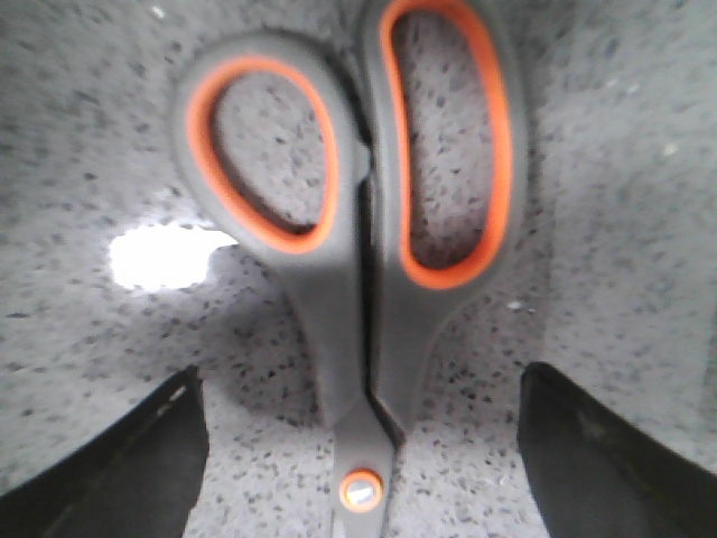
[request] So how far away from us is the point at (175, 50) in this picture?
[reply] Approximately 12.7 cm.
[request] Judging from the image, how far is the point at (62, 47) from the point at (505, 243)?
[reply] It comes to 11.1 cm.
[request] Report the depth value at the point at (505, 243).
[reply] 12.7 cm or so.
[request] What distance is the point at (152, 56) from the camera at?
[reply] 12.7 cm, roughly.
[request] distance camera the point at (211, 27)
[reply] Looks like 12.6 cm.
